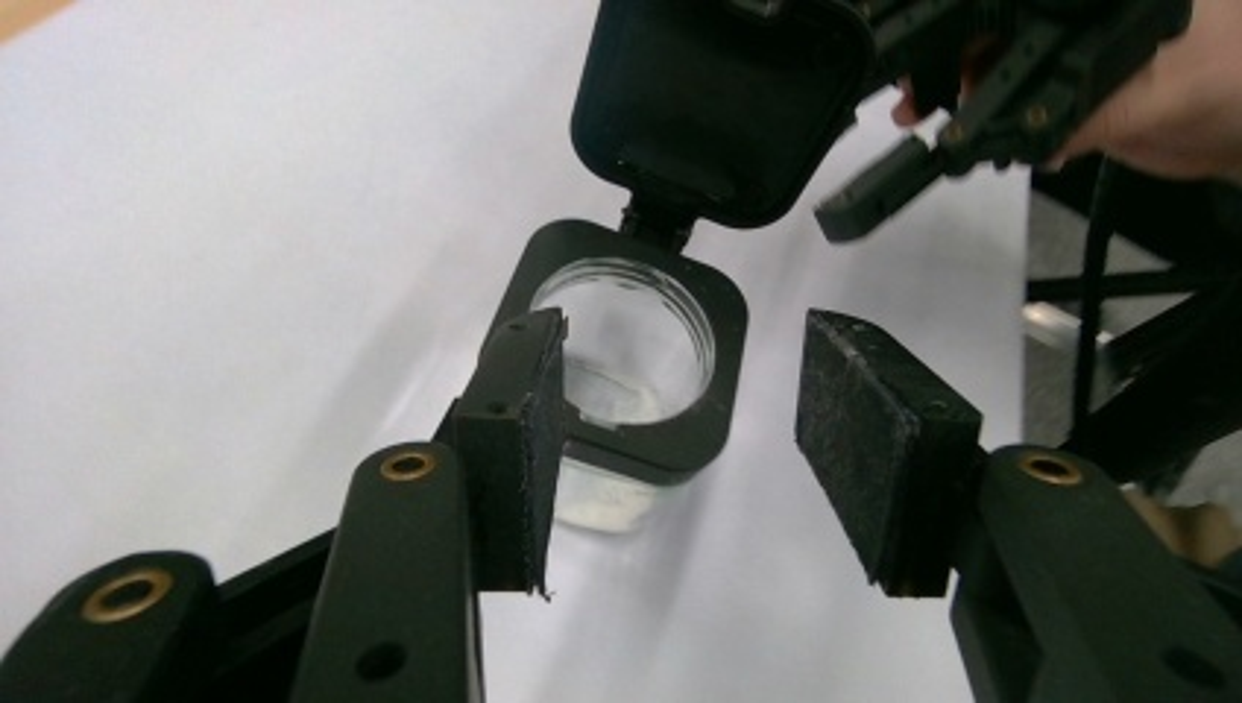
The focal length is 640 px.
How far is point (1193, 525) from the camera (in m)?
0.348
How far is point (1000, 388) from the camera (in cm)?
32.7
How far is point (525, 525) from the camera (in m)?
0.079
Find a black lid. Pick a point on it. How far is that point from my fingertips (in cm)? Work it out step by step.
Where the fingertips would meet: pixel (677, 362), depth ≈ 11.2 cm
Black lid: pixel (719, 92), depth ≈ 17.4 cm
Ahead = object depth - fingertip depth = 17.4 - 11.2 = 6.2 cm
Right of the fingertips ≈ 1.7 cm
Down from the fingertips ≈ -7.3 cm
Straight-line distance = √(ahead² + right² + down²) = √(6.2² + 1.7² + (-7.3)²) = 9.7 cm
